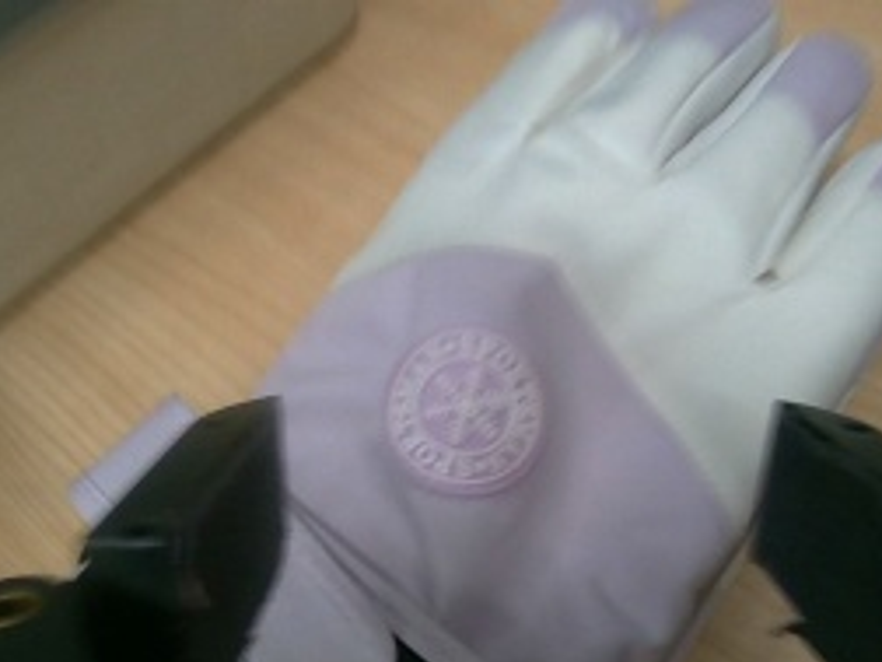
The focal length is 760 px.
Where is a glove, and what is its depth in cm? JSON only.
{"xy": [610, 285], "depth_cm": 13.9}
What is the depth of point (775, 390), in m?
0.131
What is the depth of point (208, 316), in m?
0.245
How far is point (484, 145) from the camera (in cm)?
16.2
